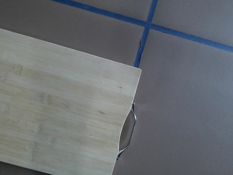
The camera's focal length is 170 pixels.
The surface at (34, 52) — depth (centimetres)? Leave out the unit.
31.4

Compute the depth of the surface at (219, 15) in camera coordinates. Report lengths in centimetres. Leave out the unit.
33.0

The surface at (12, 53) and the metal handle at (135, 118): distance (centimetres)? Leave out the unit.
26.4

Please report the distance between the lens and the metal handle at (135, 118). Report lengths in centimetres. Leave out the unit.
33.5

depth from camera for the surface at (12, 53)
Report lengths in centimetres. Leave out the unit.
31.3

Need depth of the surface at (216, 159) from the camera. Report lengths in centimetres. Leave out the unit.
34.6

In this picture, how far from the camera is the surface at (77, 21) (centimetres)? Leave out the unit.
32.4

